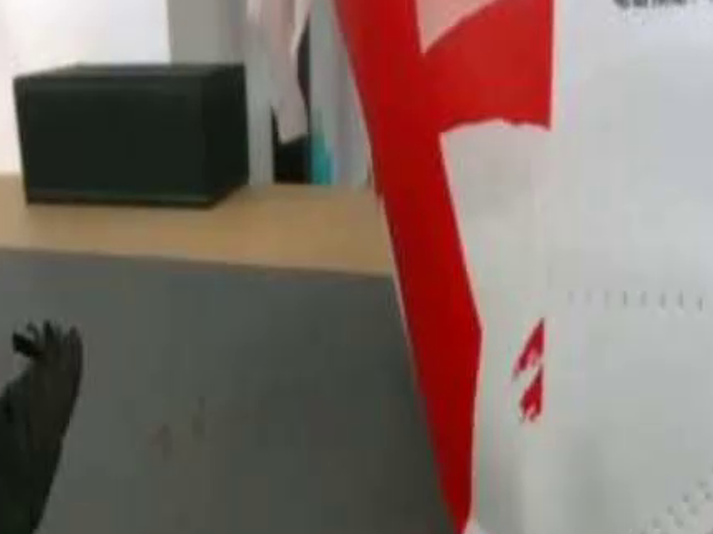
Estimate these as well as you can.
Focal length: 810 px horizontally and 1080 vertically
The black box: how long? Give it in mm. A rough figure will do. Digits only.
227
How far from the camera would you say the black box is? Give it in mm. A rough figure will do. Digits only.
785
